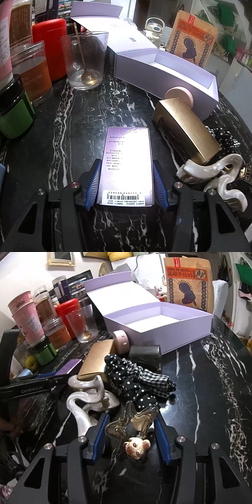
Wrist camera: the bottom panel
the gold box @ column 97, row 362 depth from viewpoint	0.178 m.
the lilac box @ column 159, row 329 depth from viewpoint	0.183 m.
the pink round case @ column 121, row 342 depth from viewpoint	0.215 m.
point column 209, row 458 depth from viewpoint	0.051 m.
